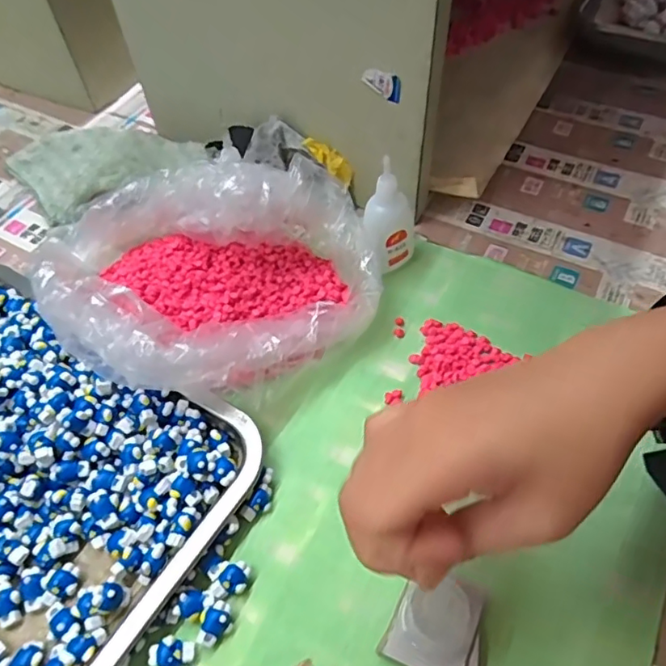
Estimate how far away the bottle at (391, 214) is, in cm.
40.4
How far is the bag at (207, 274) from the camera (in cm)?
38.4
